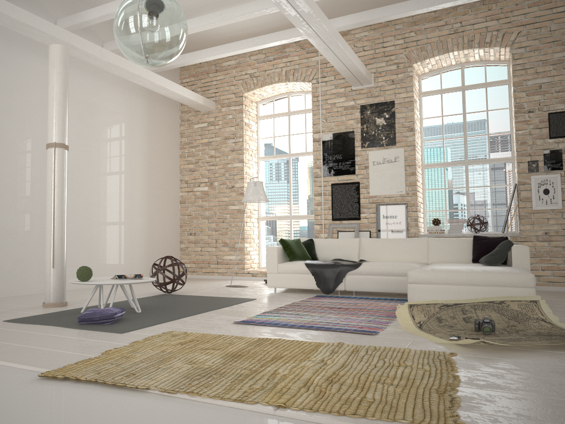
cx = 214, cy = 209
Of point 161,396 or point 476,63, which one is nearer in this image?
point 161,396

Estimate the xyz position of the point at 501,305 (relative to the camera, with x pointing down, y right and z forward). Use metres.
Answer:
(0.83, 2.49, 4.27)

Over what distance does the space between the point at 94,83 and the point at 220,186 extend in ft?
10.6

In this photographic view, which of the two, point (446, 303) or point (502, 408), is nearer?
point (502, 408)

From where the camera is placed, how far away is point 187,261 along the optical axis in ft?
34.2

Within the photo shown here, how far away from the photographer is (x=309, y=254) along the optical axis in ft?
24.6

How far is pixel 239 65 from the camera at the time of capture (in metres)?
10.0

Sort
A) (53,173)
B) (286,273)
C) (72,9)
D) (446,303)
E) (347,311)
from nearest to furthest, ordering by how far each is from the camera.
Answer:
1. (446,303)
2. (347,311)
3. (53,173)
4. (286,273)
5. (72,9)

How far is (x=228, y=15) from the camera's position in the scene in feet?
24.4

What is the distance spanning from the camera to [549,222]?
23.8 ft

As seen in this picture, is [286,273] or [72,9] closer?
[286,273]

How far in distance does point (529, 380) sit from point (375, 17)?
6244mm

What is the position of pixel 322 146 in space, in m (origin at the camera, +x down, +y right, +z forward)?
(-1.16, 1.98, 9.04)

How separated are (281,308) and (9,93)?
4829 millimetres

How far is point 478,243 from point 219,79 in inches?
236

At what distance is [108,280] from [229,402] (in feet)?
10.1

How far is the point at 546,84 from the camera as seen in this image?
290 inches

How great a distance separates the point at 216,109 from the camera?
1026cm

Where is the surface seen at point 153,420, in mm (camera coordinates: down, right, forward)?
(894, -260, 2080)

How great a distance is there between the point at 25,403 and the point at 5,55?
234 inches

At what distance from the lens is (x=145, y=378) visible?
2639 millimetres

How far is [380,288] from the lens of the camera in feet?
20.9

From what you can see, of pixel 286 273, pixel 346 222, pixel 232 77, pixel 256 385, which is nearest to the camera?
pixel 256 385
